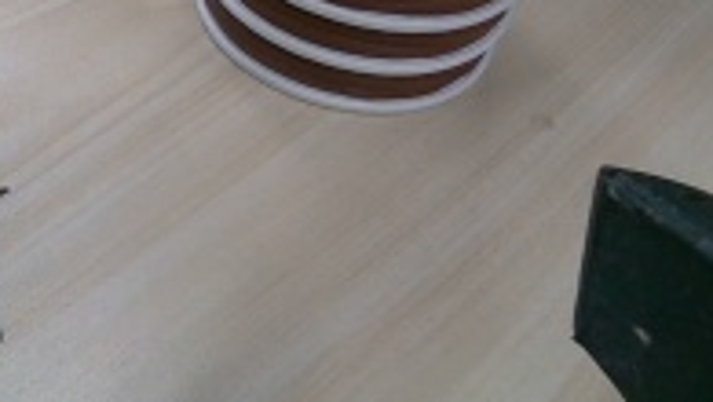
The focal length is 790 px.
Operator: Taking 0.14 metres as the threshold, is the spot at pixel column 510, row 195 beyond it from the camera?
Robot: Yes.
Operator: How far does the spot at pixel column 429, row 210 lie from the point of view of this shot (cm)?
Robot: Approx. 19.7 centimetres.
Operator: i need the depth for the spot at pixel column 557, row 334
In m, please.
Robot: Approx. 0.184 metres.
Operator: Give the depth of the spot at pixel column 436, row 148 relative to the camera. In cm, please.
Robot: Approx. 20.9 centimetres.
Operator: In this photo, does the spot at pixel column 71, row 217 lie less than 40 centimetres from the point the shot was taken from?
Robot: Yes.
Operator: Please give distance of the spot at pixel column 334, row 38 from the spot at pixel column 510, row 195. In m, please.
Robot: Approx. 0.058 metres.
